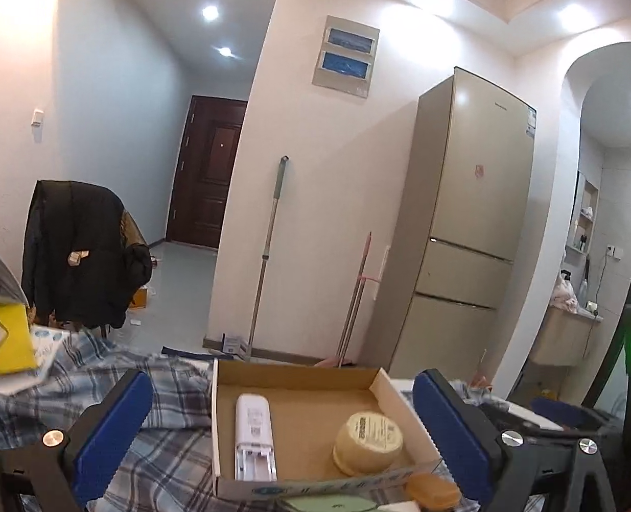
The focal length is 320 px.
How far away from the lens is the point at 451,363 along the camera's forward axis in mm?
1421

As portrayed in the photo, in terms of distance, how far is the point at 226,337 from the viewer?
5.781 ft

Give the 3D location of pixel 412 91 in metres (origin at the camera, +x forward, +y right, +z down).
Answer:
(1.615, 0.590, -0.976)

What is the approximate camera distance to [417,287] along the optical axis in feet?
4.35

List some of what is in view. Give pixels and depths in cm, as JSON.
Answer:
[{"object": "cardboard box", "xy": [233, 484], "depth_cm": 20.1}, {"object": "green pouch", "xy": [335, 505], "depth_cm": 19.3}, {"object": "white remote", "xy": [255, 433], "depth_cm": 28.4}, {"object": "round tub", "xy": [369, 441], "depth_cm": 27.2}, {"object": "amber case", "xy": [433, 492], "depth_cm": 22.4}]

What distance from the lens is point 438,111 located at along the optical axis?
4.338 ft

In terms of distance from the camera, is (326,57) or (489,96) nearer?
(489,96)

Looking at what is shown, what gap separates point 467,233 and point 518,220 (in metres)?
0.32

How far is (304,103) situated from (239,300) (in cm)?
117.0

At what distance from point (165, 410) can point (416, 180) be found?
151.9cm

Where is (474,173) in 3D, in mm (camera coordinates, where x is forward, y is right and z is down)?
(1237, 712, -372)

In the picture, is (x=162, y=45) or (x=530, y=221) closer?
(x=530, y=221)

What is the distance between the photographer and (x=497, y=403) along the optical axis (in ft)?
1.34

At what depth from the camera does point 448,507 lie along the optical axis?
0.21m

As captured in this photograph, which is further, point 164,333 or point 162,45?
point 162,45

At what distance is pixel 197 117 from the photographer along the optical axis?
3.88 meters

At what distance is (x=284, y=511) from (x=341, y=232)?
1.57m

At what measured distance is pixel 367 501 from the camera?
7.96 inches
